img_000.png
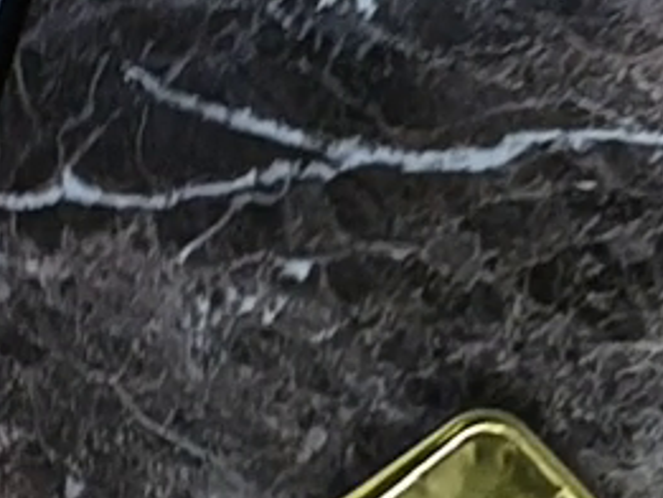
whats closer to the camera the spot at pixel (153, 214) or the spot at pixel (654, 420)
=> The spot at pixel (654, 420)
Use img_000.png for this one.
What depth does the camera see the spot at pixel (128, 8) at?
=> 31 centimetres
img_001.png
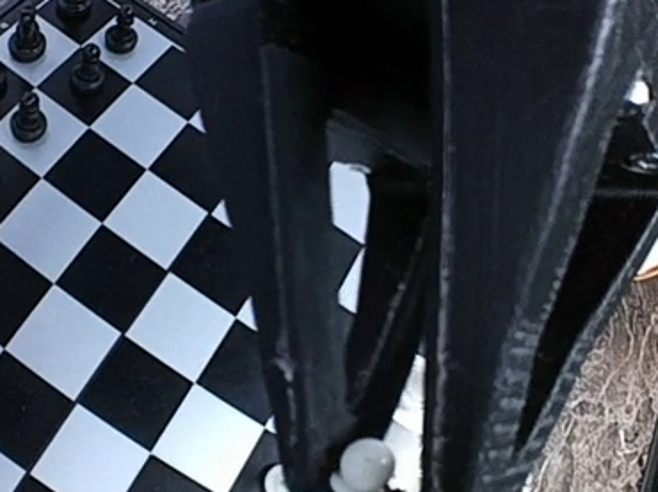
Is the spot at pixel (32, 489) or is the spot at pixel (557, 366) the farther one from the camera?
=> The spot at pixel (32, 489)
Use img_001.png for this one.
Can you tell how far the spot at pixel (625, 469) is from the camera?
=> 31 centimetres
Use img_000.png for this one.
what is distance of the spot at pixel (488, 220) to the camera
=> 27 centimetres
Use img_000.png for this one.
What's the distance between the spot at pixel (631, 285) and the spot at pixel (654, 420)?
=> 4 centimetres
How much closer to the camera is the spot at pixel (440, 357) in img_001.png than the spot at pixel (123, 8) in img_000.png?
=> 24 centimetres
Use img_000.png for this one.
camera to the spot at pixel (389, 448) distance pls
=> 26 centimetres
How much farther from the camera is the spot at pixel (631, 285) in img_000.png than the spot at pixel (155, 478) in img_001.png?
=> 5 centimetres
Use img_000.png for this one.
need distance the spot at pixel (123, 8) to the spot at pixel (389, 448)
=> 18 centimetres
